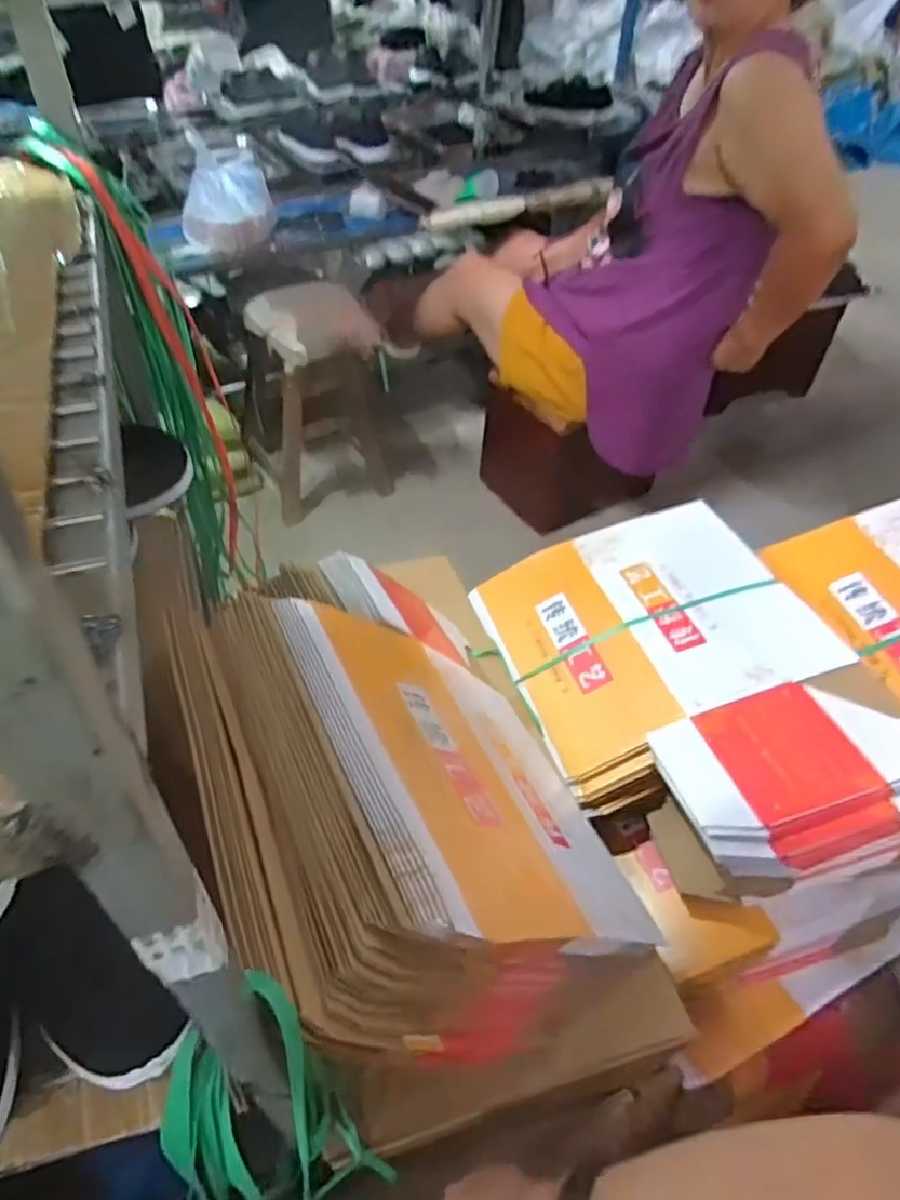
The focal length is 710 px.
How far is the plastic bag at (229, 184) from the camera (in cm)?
142.1
